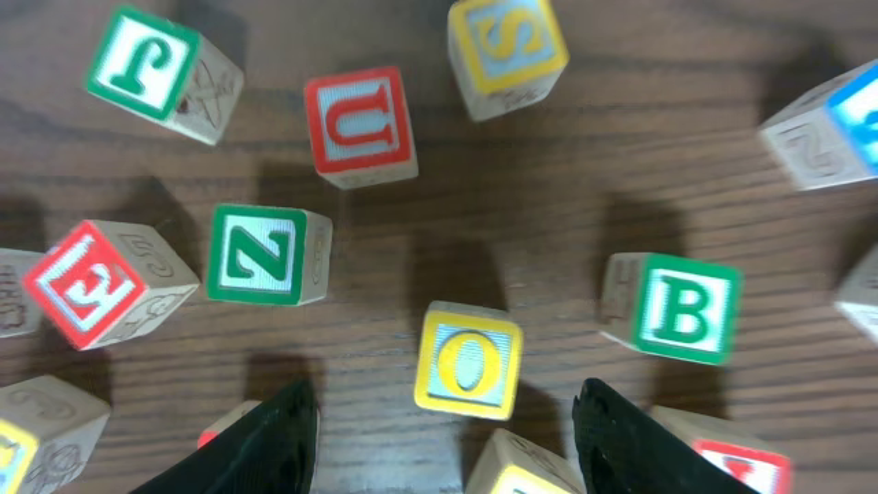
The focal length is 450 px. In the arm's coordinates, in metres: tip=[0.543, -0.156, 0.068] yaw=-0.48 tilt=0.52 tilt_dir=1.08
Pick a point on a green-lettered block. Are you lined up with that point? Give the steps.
Green-lettered block: pixel (269, 240)
Going straight down, the gripper lands at: (438, 368)
Offset right in the picture ≈ -0.052 m
Offset up in the picture ≈ 0.037 m
Picture right, in the arm's axes = (cos(yaw), sin(yaw)) = (cos(-0.48), sin(-0.48)) = (0.887, -0.462)
Picture up, in the arm's axes = (-sin(yaw), cos(yaw)) = (0.462, 0.887)
Move = offset right * picture right + offset up * picture up = -0.052 * (0.887, -0.462) + 0.037 * (0.462, 0.887) = (-0.029, 0.057) m
Target = tip + move = (0.543, -0.156) + (-0.029, 0.057) = (0.514, -0.099) m
Distance to move = sqrt((-0.029)^2 + 0.057^2) = 0.064 m
Lined up (within 0.02 m)? 0.064 >= 0.02, so no
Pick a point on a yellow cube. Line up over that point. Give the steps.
Yellow cube: pixel (471, 338)
Going straight down, the gripper lands at: (438, 368)
Offset right in the picture ≈ 0.009 m
Offset up in the picture ≈ 0.008 m
Picture right, in the arm's axes = (cos(yaw), sin(yaw)) = (cos(-0.48), sin(-0.48)) = (0.887, -0.462)
Picture up, in the arm's axes = (-sin(yaw), cos(yaw)) = (0.462, 0.887)
Move = offset right * picture right + offset up * picture up = 0.009 * (0.887, -0.462) + 0.008 * (0.462, 0.887) = (0.012, 0.003) m
Target = tip + move = (0.543, -0.156) + (0.012, 0.003) = (0.555, -0.153) m
Distance to move = sqrt(0.012^2 + 0.003^2) = 0.012 m
Lined up already (within 0.02 m)? 0.012 < 0.02, so yes
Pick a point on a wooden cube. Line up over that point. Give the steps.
Wooden cube: pixel (111, 281)
Going straight down, the gripper lands at: (438, 368)
Offset right in the picture ≈ -0.101 m
Offset up in the picture ≈ 0.024 m
Picture right, in the arm's axes = (cos(yaw), sin(yaw)) = (cos(-0.48), sin(-0.48)) = (0.887, -0.462)
Picture up, in the arm's axes = (-sin(yaw), cos(yaw)) = (0.462, 0.887)
Move = offset right * picture right + offset up * picture up = -0.101 * (0.887, -0.462) + 0.024 * (0.462, 0.887) = (-0.078, 0.068) m
Target = tip + move = (0.543, -0.156) + (-0.078, 0.068) = (0.465, -0.088) m
Distance to move = sqrt((-0.078)^2 + 0.068^2) = 0.103 m
Lined up already (within 0.02 m)? 0.103 >= 0.02, so no
